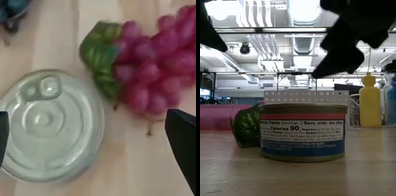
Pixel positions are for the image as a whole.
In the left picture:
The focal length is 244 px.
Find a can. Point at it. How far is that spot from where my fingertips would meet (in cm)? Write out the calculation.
Where the fingertips would meet: at (93, 123), depth ≈ 10.9 cm
Can: at (49, 125), depth ≈ 17.8 cm
Ahead = object depth - fingertip depth = 17.8 - 10.9 = 6.9 cm
Right of the fingertips ≈ -2.6 cm
Down from the fingertips ≈ 1.3 cm
Straight-line distance = sqrt(ahead^2 + right^2 + down^2) = sqrt(6.9^2 + (-2.6)^2 + 1.3^2) = 7.5 cm
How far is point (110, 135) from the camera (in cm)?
20.6
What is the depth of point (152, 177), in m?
0.185
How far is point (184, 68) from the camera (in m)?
0.175
